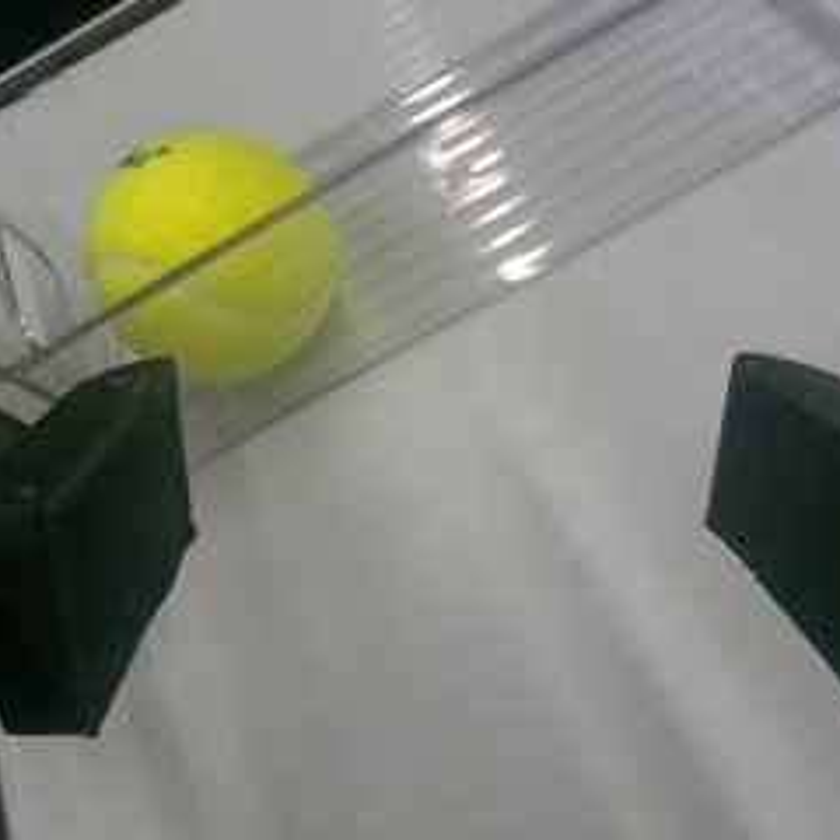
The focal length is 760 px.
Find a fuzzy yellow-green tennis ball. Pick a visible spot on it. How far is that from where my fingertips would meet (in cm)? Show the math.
Where the fingertips would meet: pixel (457, 463), depth ~ 11.2 cm
Fuzzy yellow-green tennis ball: pixel (204, 183), depth ~ 18.8 cm
Forward = object depth - fingertip depth = 18.8 - 11.2 = 7.6 cm
Right of the fingertips ~ -5.7 cm
Down from the fingertips ~ -6.5 cm
Straight-line distance = sqrt(forward**2 + right**2 + down**2) = sqrt(7.6**2 + (-5.7)**2 + (-6.5)**2) = 11.5 cm
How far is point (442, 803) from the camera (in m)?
0.18
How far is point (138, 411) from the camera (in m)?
0.09
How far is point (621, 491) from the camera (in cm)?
19.5
